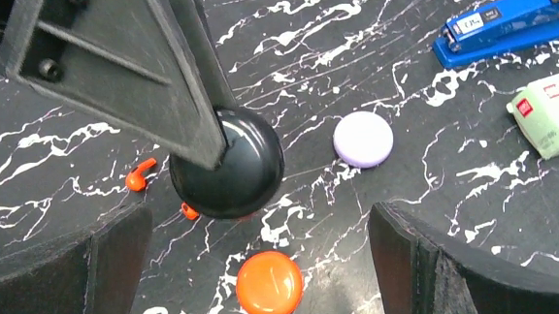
- Would you say the blue stapler is less than 60cm from the gripper's fingertips?
(A) No
(B) Yes
- B
- Would the hand remain short of the round red puck near (269,285) following a 1.3cm forward move along its axis?
(A) No
(B) Yes
- B
- How far left or right should I steer the arm to line up with the white-green box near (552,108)?
(A) 21.9cm to the left
(B) 21.9cm to the right
- B
- To center the gripper on the lilac puck near (363,139), go left or right?
(A) left
(B) right
- B
- How far ahead of the fingertips, in the direction they point, is the white-green box?
(A) 5.3cm
(B) 8.4cm
(C) 13.3cm
(D) 21.0cm
- C
